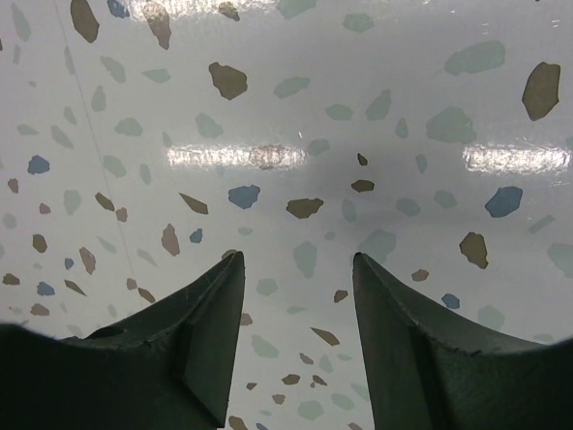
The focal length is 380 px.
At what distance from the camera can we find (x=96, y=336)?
7.1 centimetres

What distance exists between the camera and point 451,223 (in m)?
0.169

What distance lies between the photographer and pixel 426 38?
0.142m

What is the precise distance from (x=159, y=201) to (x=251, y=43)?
0.102m

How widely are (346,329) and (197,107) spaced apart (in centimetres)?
14.2

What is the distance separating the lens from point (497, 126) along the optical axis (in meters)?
0.147

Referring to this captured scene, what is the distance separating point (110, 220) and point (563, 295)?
9.62 inches

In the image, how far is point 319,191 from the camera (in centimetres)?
18.3

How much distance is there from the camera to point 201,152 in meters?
0.194

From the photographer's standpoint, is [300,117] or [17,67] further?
[17,67]

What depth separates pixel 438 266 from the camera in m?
0.180

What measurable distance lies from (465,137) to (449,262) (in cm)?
6.0

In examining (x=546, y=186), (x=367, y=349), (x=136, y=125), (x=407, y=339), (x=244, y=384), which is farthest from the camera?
(x=244, y=384)

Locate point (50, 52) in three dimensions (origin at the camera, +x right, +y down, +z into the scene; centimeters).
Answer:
(-12.0, -8.3, 19.7)

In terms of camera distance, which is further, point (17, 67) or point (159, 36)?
point (17, 67)

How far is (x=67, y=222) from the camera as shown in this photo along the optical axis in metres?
0.247

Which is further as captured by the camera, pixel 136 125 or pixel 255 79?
pixel 136 125

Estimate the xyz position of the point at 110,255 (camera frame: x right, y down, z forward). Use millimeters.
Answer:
(-112, 26, 247)

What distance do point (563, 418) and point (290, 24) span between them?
0.516 feet

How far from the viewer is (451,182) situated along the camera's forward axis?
0.530 ft

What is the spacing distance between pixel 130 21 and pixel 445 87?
14.4cm

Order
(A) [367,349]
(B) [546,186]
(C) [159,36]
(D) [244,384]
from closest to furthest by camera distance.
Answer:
(A) [367,349]
(B) [546,186]
(C) [159,36]
(D) [244,384]

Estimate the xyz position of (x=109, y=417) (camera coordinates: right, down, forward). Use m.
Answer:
(-0.025, 0.028, 0.054)
